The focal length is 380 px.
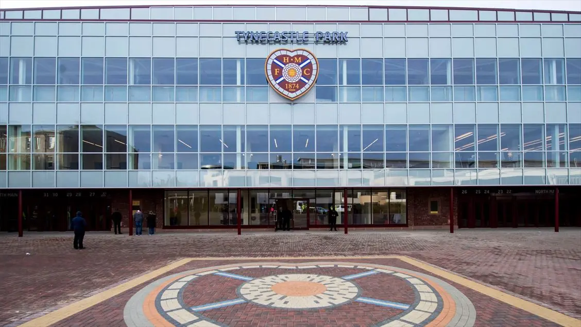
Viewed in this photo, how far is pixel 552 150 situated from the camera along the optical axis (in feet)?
74.9

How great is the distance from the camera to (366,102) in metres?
22.9

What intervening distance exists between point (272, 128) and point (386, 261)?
1197 centimetres

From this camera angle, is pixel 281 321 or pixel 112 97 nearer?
pixel 281 321

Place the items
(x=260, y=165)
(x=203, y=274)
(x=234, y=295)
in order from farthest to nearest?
(x=260, y=165), (x=203, y=274), (x=234, y=295)

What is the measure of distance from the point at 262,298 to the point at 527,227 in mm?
24108

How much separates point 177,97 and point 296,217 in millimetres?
10410

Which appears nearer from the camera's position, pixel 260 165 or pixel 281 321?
pixel 281 321

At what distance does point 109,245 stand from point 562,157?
83.6 feet

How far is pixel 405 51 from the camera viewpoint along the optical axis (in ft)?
75.9

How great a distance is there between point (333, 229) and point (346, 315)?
1731 centimetres

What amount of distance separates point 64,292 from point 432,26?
75.4ft

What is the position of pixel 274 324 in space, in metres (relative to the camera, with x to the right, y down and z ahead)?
(-0.28, 2.76, 6.59)

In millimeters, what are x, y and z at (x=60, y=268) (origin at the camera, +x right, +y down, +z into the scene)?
(-7045, 3219, 11695)

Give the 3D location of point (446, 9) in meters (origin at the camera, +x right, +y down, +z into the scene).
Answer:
(10.33, -10.19, 25.36)

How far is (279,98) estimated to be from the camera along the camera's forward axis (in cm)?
2278

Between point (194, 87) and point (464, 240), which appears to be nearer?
point (464, 240)

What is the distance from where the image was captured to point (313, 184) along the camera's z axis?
22.6m

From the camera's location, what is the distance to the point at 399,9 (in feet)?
82.8

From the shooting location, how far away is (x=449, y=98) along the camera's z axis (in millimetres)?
22953

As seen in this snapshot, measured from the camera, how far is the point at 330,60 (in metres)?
23.1

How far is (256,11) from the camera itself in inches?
987

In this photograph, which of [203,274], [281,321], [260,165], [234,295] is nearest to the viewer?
[281,321]
